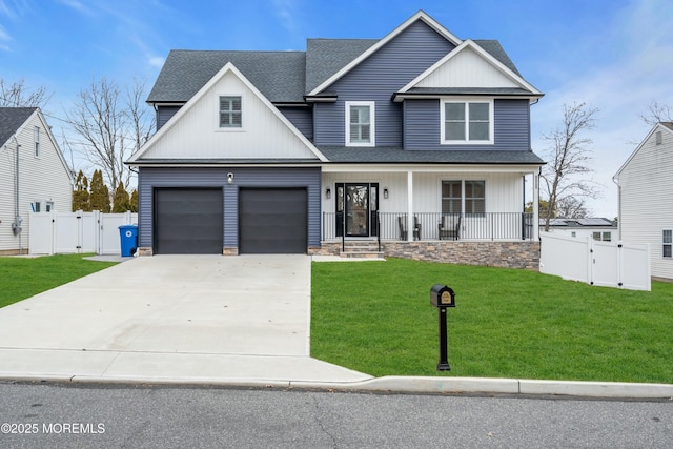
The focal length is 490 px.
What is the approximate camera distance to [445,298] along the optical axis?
581 centimetres

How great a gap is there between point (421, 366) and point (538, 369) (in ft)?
4.55

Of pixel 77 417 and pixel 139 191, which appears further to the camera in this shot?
pixel 139 191

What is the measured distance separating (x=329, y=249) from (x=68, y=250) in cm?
1099

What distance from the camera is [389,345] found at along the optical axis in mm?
6676

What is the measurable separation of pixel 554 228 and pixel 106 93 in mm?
36575

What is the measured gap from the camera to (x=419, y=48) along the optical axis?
19.3 m

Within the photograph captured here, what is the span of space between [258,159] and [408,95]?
19.9ft

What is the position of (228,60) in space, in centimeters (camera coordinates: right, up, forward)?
(-480, 731, 2183)

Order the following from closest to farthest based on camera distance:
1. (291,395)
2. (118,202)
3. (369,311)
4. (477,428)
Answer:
(477,428) → (291,395) → (369,311) → (118,202)

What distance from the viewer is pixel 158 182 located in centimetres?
1659

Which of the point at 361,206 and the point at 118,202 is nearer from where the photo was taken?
the point at 361,206

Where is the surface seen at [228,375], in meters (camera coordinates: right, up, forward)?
(-1.24, -1.75, 5.66)

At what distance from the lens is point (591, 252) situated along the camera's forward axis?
1276 centimetres

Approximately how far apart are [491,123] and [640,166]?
12.9 m

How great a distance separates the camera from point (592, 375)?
566cm

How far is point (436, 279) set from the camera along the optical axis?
39.0ft

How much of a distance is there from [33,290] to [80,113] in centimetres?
3122

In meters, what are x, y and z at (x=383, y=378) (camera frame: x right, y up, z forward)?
(0.52, -1.70, 5.44)

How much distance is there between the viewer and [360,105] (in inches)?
741

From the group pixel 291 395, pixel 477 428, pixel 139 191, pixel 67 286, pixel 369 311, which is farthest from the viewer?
pixel 139 191

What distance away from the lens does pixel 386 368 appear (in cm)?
578

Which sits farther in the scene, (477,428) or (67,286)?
(67,286)
